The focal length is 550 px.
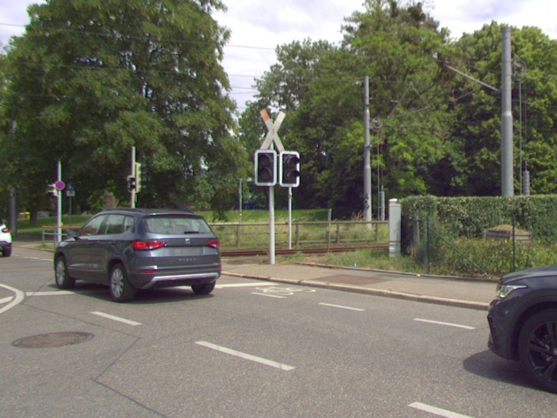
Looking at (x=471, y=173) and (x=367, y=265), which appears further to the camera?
(x=471, y=173)

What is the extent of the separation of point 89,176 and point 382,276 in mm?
25920

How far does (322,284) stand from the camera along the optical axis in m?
11.5

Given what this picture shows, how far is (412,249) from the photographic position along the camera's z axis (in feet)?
46.4

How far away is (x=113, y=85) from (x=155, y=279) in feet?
74.0

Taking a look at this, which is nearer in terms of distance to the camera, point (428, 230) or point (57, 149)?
point (428, 230)

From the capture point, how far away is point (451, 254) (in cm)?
1214

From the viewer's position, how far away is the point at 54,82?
3228 cm

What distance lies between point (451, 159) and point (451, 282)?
31741 mm

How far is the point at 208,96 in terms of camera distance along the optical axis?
3274 centimetres

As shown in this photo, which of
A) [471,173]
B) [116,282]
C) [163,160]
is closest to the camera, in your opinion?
[116,282]

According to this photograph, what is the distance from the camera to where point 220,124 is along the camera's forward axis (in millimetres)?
35278

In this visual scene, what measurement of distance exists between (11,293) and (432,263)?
8597mm

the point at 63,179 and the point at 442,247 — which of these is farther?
the point at 63,179

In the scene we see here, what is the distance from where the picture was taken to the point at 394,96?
35297mm

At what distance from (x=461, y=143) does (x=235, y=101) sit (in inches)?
747

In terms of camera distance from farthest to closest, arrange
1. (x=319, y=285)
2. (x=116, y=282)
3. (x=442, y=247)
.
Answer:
(x=442, y=247) > (x=319, y=285) > (x=116, y=282)

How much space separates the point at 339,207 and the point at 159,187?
1492 cm

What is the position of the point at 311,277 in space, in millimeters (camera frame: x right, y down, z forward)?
(800, 1533, 12770)

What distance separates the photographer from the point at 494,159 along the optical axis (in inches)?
1483

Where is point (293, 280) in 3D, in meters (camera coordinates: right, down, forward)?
(0.37, 1.54, 12.21)

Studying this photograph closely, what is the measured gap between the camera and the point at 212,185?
33144mm

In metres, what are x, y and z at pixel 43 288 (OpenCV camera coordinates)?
(-4.67, 1.57, 11.98)
